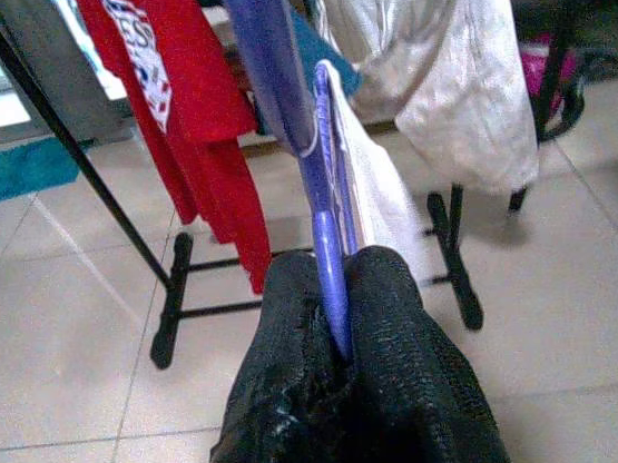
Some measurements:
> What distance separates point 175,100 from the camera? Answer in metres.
0.532 metres
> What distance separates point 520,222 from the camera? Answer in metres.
1.062 metres
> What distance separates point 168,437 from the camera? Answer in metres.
0.851 metres
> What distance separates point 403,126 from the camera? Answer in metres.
0.651 metres
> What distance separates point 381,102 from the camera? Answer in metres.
0.629 metres
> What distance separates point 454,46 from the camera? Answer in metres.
0.538 metres
